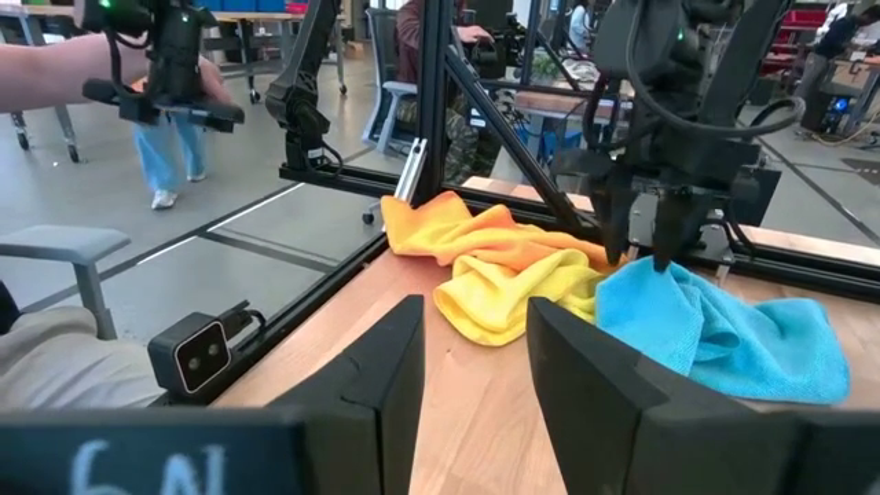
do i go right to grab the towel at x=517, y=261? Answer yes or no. yes
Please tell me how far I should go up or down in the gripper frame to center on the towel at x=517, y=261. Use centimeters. Go 12.3 cm down.
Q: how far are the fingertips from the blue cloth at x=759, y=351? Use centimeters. roughly 37.3 cm
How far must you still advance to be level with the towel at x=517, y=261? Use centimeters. It's 33.3 cm.
